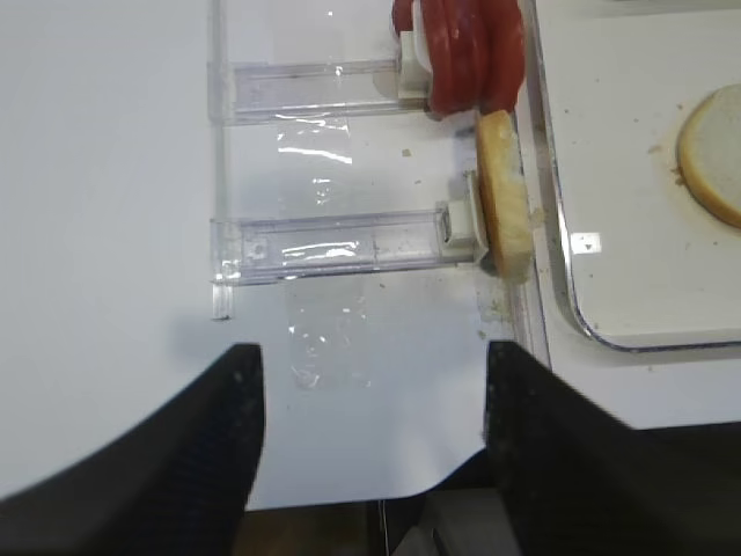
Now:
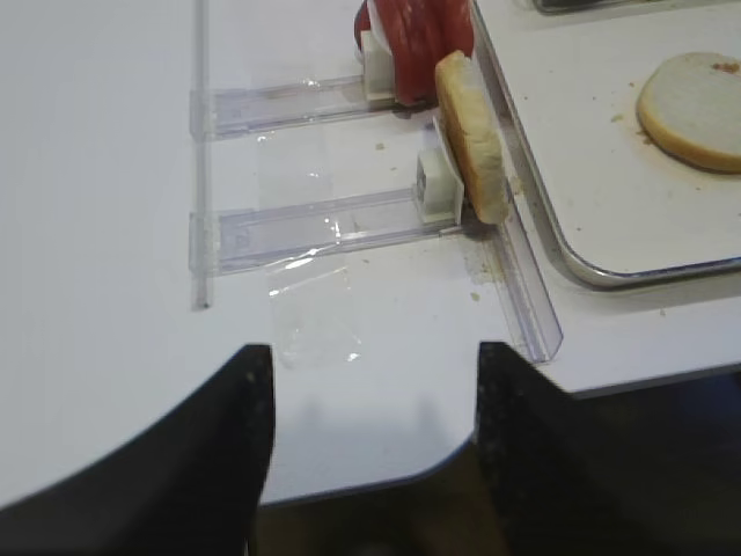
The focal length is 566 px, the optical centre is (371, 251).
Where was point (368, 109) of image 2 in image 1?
[399, 105]
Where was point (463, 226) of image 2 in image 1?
[481, 263]
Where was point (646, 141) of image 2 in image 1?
[678, 181]
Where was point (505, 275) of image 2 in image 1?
[513, 317]
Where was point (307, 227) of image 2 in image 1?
[326, 242]
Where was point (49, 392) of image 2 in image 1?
[83, 391]
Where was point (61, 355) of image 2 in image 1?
[92, 355]
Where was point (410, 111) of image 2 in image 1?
[442, 112]
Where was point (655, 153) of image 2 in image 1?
[685, 196]
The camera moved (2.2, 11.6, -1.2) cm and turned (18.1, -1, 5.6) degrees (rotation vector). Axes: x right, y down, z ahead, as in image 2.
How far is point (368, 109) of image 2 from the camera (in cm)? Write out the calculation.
Same point in image 1: (399, 105)
Lens distortion: small
With the camera's turn undone = (399, 105) rotated by (-18.1, 1, -5.6) degrees = (403, 284)
Shift in y = 284 - 109 = 175 px
Pixels from centre = 284 - 251 = 33 px
Depth = (focal length · move down - pixels from centre · move ahead) / shift = (566 · 11.6 - 33 · (-1.2)) / 175 = (6565.6 - (-39.6)) / 175 = 6605.2 / 175 = 37.7 cm
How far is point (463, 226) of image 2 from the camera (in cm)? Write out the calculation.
Same point in image 1: (481, 263)
Lens distortion: small
With the camera's turn undone = (481, 263) rotated by (-18.1, 1, -5.6) degrees = (508, 437)
Shift in y = 437 - 226 = 211 px
Pixels from centre = 437 - 251 = 186 px
Depth = (focal length · move down - pixels from centre · move ahead) / shift = (566 · 11.6 - 186 · (-1.2)) / 211 = (6565.6 - (-223.2)) / 211 = 6788.8 / 211 = 32.2 cm
